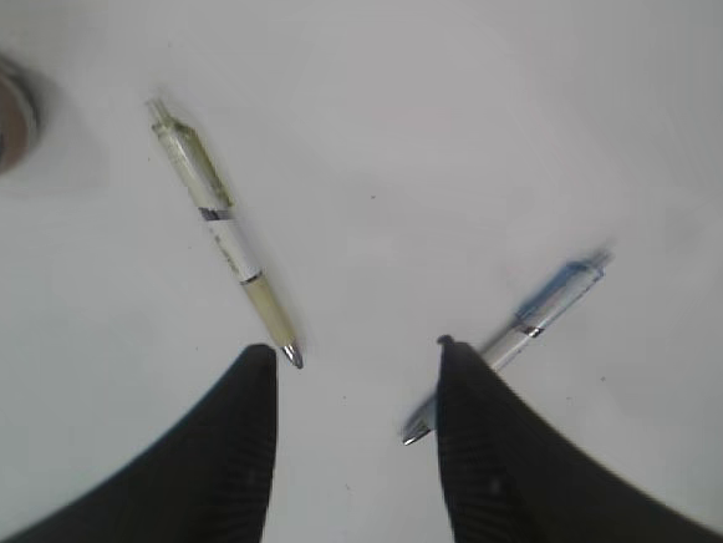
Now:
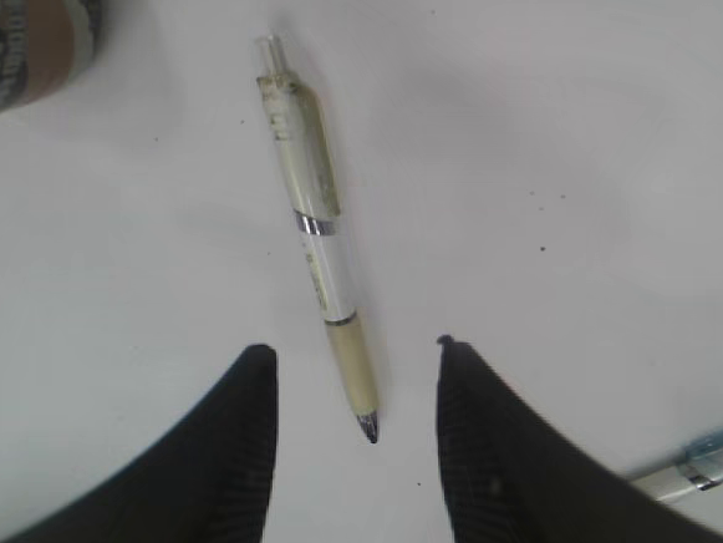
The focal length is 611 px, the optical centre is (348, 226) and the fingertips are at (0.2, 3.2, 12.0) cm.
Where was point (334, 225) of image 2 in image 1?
[230, 212]
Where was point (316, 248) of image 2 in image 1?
[221, 231]
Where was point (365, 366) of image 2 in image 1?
[277, 309]
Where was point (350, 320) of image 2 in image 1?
[257, 278]
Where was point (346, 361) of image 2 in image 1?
[263, 308]
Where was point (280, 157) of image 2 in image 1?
[179, 174]
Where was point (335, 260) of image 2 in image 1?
[237, 237]
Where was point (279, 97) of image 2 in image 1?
[169, 134]
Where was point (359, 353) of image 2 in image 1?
[271, 300]
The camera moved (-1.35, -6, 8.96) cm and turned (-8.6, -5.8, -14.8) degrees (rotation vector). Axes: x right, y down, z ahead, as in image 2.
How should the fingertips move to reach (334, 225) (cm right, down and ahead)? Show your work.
Match in image 1: (230, 212)
Lens distortion: small
Without the rotation = (230, 212) rotated by (8.6, 5.8, 14.8) degrees = (310, 99)
Disparity in y = 99 - 225 = -126 px
Pixels from centre = 99 - 226 = -127 px
Depth = (focal length × move down - pixels from centre × move ahead) / disparity = (611 × (-6) - (-127) × 8.96) / (-126) = (-3666 - (-1137.92)) / (-126) = -2528.08 / (-126) = 20.1 cm
Right of the camera = (x - centre x) × depth / focal length = (334 - 348) × 20.1 / 611 = -0.5 cm
Down from the camera = (y - centre y) × depth / focal length = (225 - 226) × 20.1 / 611 = 0.0 cm
From the fingertips = (right, down, depth) - fingertips = (-0.5, 0.0, 20.1) - (0.2, 3.2, 12.0) = (-0.7, -3.2, 8.1) cm
Is that point where the fingertips would close? no
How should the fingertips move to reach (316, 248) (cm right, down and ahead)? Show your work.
Match in image 1: (221, 231)
Lens distortion: small
Without the rotation = (221, 231) rotated by (8.6, 5.8, 14.8) degrees = (297, 115)
Disparity in y = 115 - 248 = -133 px
Pixels from centre = 115 - 226 = -111 px
Depth = (focal length × move down - pixels from centre × move ahead) / disparity = (611 × (-6) - (-111) × 8.96) / (-133) = (-3666 - (-994.56)) / (-133) = -2671.44 / (-133) = 20.1 cm
Right of the camera = (x - centre x) × depth / focal length = (316 - 348) × 20.1 / 611 = -1.1 cm
Down from the camera = (y - centre y) × depth / focal length = (248 - 226) × 20.1 / 611 = 0.7 cm
From the fingertips = (right, down, depth) - fingertips = (-1.1, 0.7, 20.1) - (0.2, 3.2, 12.0) = (-1.3, -2.5, 8.1) cm
Is that point where the fingertips would close? no
